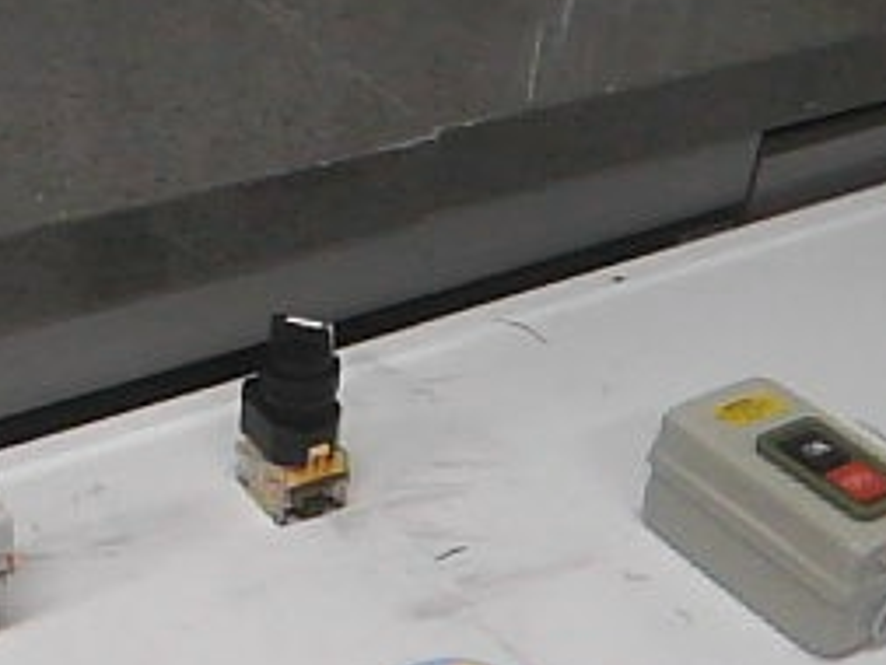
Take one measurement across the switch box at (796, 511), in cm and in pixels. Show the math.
True size: about 7.3 cm
Edges: (742, 601), (849, 425)
Size in the image = sqrt((849 - 742)^2 + (601 - 425)^2) = 206 px
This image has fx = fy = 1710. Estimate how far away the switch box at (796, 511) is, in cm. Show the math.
Distance from the camera = focal length * true size / size in the image = 1710 * 7.3 / 206 = 60.6 cm
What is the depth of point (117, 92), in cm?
68.4
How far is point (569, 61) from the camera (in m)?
0.755
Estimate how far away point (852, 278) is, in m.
0.820
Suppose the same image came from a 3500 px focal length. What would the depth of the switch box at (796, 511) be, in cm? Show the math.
Distance from the camera = focal length * true size / size in the image = 3500 * 7.3 / 206 = 124.0 cm
